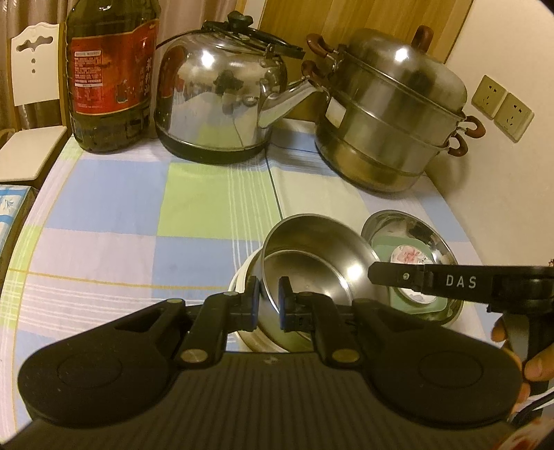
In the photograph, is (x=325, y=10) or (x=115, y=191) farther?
(x=325, y=10)

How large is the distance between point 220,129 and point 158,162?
0.118m

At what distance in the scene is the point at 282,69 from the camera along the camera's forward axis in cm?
37.0

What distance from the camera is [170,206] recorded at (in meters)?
0.348

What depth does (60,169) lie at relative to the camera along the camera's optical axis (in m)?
0.327

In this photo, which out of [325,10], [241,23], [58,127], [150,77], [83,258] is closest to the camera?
[83,258]

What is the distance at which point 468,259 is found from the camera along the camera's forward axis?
43.8cm

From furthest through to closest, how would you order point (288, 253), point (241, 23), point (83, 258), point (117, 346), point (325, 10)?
point (325, 10), point (241, 23), point (83, 258), point (288, 253), point (117, 346)

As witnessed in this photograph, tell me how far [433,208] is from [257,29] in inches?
21.78

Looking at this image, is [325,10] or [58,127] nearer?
[325,10]

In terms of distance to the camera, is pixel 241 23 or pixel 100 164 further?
pixel 100 164

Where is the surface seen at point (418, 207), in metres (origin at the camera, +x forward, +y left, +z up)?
(0.503, -0.325, 0.026)

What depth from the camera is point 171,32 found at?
989 millimetres

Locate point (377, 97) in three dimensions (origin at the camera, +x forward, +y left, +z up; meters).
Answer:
(0.357, -0.171, 0.197)

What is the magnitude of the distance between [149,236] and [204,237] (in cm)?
7.2

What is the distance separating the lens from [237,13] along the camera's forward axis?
1.034 ft

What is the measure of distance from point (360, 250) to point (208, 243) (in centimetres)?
19.4

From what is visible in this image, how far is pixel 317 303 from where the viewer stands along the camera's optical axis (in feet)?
0.327

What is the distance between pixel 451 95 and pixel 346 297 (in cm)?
39.0

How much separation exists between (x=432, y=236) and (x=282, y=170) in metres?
0.305

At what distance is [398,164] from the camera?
420mm

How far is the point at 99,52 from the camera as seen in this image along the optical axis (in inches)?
9.51

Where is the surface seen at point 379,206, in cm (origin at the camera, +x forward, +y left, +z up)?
(46.8, -21.0, 2.6)
